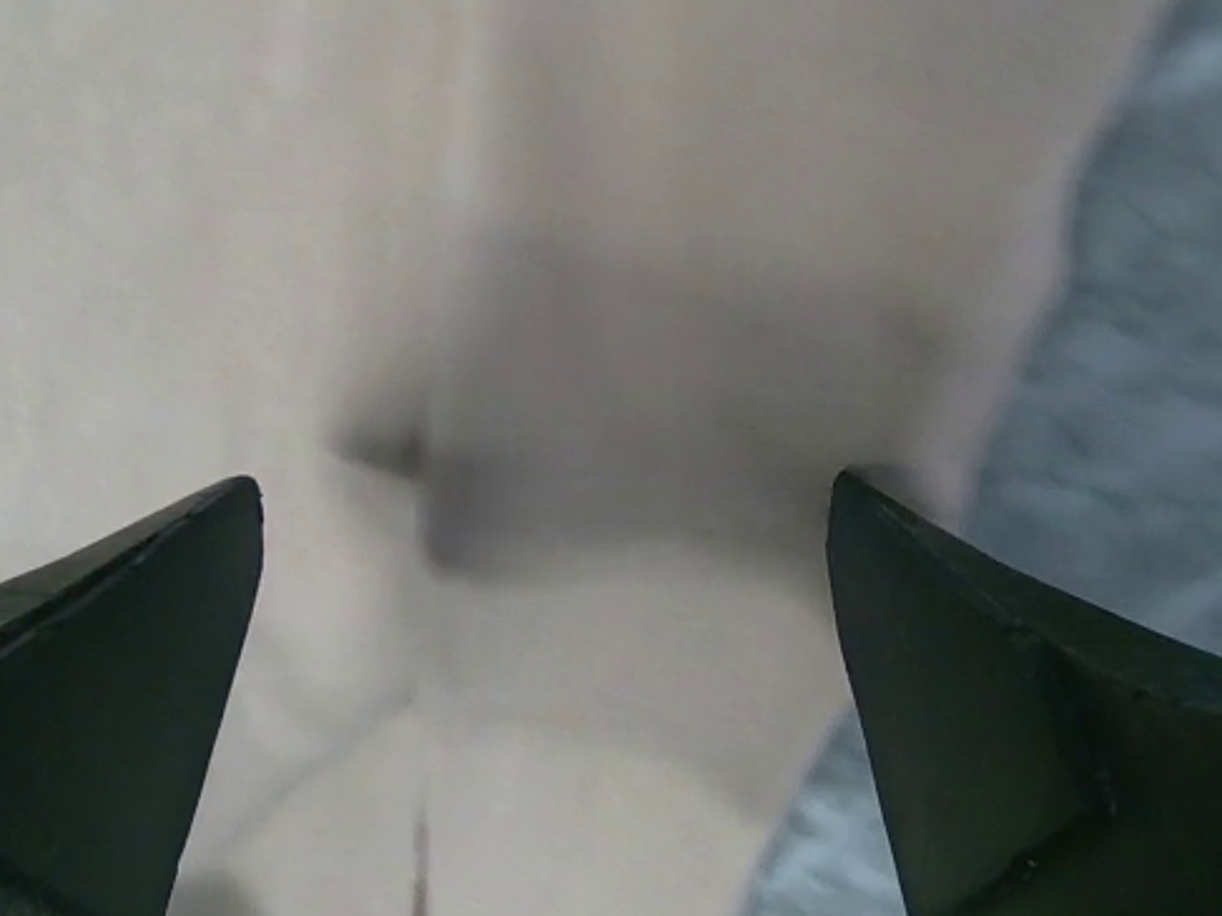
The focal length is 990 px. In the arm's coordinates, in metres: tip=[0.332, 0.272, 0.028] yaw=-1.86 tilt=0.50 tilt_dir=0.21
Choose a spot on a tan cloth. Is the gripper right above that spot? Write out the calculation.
Tan cloth: pixel (149, 84)
Spot straight below the gripper: (565, 458)
Error right in the picture ≈ -0.064 m
Error up in the picture ≈ 0.058 m
Picture right, in the arm's axes = (cos(yaw), sin(yaw)) = (cos(-1.86), sin(-1.86)) = (-0.285, -0.958)
Picture up, in the arm's axes = (-sin(yaw), cos(yaw)) = (0.958, -0.285)
Move = error right * picture right + error up * picture up = -0.064 * (-0.285, -0.958) + 0.058 * (0.958, -0.285) = (0.074, 0.045) m
New position = tip + move = (0.332, 0.272) + (0.074, 0.045) = (0.406, 0.317) m
Distance to move = sqrt(0.074^2 + 0.045^2) = 0.087 m
Lined up (within 0.02 m)? 0.087 >= 0.02, so no
